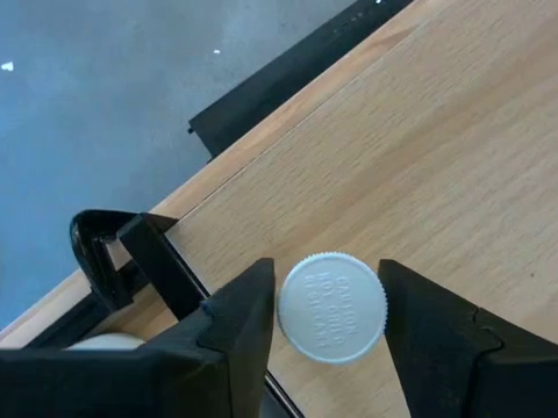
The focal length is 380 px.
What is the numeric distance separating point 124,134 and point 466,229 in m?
1.25

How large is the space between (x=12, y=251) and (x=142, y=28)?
0.83 m

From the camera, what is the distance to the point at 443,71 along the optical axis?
153 millimetres

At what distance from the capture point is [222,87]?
3.963 feet

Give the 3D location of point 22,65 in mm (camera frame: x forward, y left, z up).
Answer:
(1300, 856, 480)

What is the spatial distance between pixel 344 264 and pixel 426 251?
7.1cm

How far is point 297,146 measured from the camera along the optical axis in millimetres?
156

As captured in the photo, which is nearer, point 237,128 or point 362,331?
point 362,331

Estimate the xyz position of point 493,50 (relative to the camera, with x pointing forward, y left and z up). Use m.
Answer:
(0.151, -0.089, 0.066)

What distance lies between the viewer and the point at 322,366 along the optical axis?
0.15 m

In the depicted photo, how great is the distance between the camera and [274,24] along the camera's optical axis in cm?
120.8

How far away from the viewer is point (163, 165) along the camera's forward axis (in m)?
1.21

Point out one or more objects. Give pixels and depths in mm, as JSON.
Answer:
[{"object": "cap", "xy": [330, 304], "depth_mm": 88}]

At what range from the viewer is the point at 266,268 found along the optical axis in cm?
9.7

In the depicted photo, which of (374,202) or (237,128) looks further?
(237,128)

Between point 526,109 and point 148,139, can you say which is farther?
point 148,139

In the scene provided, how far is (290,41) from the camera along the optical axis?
3.927ft

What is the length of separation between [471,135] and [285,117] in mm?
196
